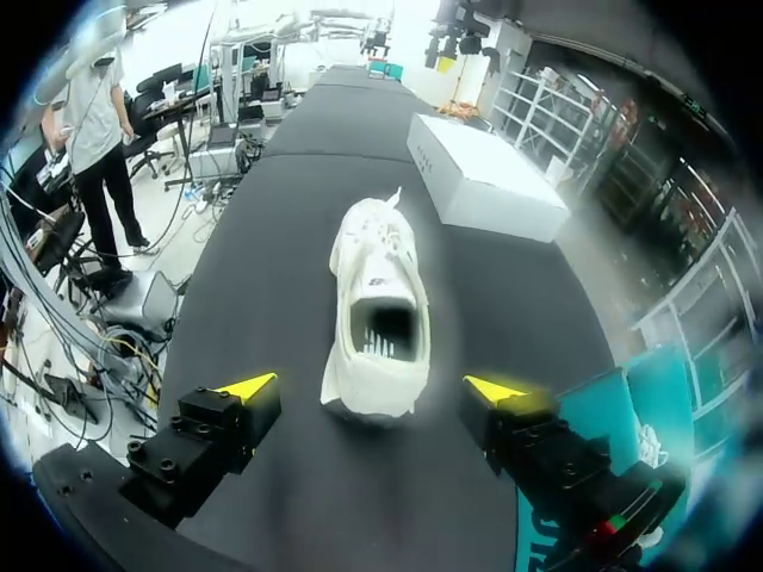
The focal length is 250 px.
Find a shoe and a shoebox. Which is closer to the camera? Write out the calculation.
Shoe: pixel (377, 366), depth ≈ 15.0 cm
Shoebox: pixel (483, 185), depth ≈ 35.3 cm
Depths: 15.0 < 35.3
Closer to the camera: shoe
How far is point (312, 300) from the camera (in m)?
0.29
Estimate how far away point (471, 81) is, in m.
3.06
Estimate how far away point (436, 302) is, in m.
0.32
